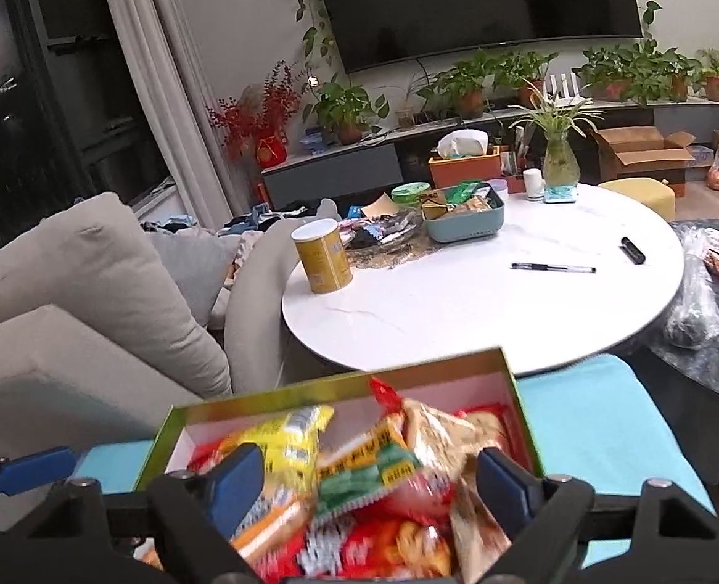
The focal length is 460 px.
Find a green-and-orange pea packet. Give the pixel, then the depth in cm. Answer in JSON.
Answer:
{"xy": [365, 476], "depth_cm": 22.8}

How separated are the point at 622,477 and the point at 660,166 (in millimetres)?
1890

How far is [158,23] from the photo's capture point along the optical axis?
71.08 inches

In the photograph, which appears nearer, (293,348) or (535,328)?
(535,328)

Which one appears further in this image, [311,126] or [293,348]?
[311,126]

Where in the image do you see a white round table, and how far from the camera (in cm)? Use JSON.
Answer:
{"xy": [488, 316], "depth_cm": 63.2}

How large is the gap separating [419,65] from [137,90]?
1372 millimetres

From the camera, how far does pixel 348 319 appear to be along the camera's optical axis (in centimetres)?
73.6

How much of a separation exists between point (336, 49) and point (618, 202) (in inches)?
67.52

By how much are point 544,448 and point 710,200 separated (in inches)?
80.16

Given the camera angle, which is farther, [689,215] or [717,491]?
[689,215]

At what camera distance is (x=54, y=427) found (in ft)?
1.489

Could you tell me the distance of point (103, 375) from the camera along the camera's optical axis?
0.435 m

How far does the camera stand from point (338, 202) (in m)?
2.215

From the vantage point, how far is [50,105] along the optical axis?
1394 mm

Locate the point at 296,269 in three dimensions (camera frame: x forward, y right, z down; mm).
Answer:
(971, -134, -50)

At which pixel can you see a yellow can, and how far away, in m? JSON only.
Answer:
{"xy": [322, 256], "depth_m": 0.802}

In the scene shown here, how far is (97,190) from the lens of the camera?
1.701 metres

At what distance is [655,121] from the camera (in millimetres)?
1841

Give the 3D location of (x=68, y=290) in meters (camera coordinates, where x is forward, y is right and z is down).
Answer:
(0.429, -0.317, -0.010)

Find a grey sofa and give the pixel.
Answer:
(56,304)
